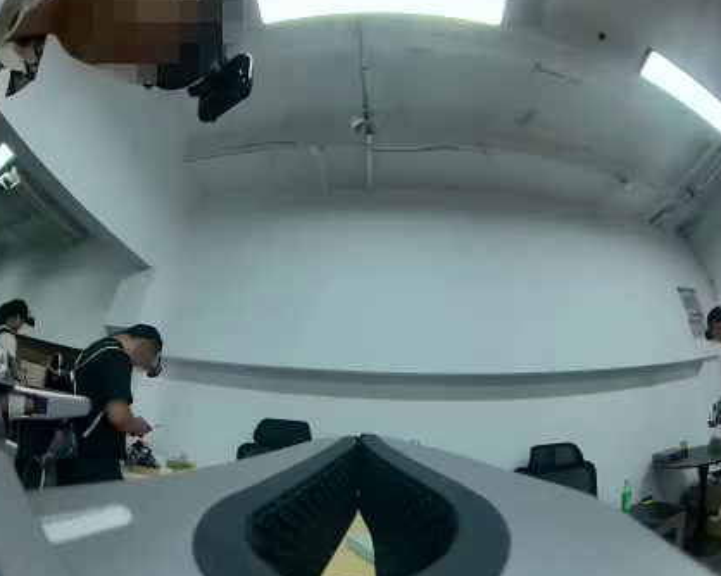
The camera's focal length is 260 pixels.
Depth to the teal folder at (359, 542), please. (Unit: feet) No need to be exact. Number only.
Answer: 2
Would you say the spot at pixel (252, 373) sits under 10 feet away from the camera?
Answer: Yes.
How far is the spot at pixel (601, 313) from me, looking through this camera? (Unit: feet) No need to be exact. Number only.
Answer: 5
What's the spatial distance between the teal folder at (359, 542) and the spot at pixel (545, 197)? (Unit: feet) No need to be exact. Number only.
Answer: 9
